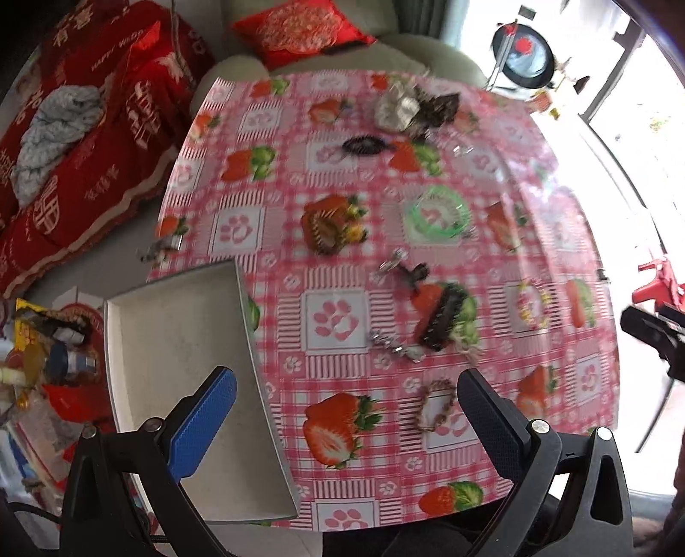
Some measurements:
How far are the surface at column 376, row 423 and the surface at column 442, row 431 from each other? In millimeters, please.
77 millimeters.
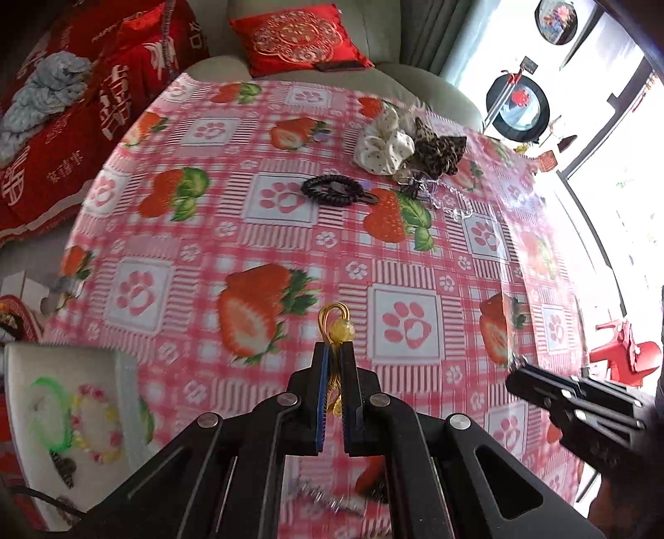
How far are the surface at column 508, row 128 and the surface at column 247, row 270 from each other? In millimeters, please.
1810 millimeters.
